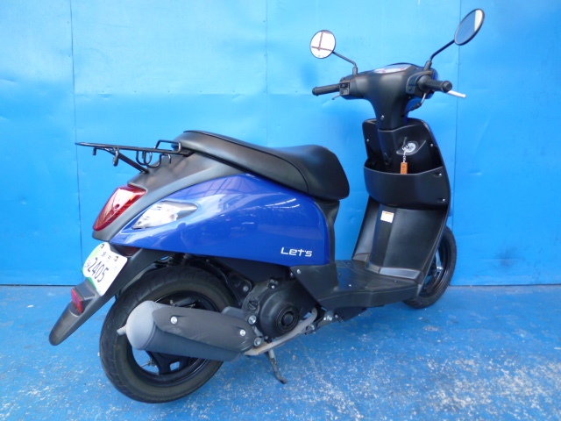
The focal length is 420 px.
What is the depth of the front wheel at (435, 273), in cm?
186.3
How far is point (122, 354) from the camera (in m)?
1.17
